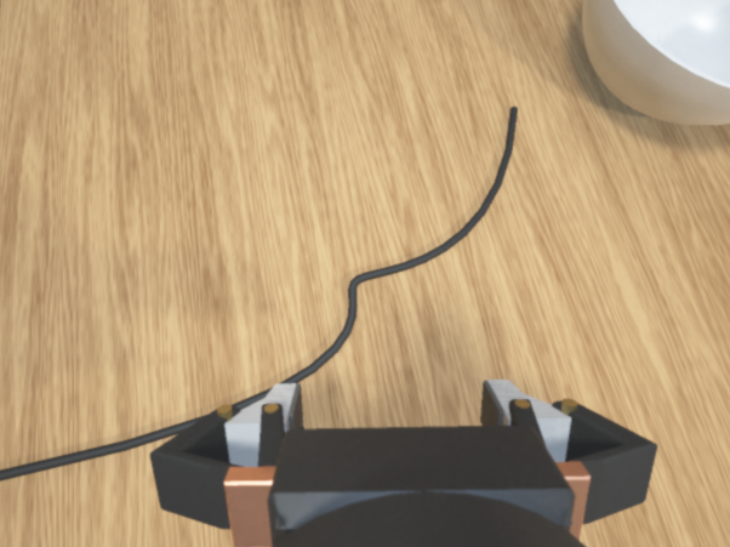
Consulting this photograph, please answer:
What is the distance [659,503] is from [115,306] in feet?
1.02

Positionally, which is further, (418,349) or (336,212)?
(336,212)

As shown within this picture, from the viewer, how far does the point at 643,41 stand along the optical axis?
0.761 ft

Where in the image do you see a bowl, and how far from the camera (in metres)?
[680, 29], 0.321 metres

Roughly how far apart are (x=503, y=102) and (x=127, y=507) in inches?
13.07

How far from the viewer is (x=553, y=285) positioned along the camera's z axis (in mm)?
253

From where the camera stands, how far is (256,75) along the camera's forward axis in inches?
11.04

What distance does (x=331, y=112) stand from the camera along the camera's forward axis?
0.28 meters

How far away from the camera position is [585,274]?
257 mm

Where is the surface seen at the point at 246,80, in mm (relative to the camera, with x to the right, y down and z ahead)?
(-81, -132, 278)

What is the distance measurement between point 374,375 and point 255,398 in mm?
64

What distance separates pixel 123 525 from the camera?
7.58 inches

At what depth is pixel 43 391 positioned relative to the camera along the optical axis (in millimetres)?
207

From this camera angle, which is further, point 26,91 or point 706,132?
point 706,132

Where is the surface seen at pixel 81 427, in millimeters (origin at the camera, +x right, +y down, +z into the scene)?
(-143, 78, 204)

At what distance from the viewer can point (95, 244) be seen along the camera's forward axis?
9.18 inches

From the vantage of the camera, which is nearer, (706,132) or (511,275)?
(511,275)

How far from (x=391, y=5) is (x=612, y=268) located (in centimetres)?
24.8
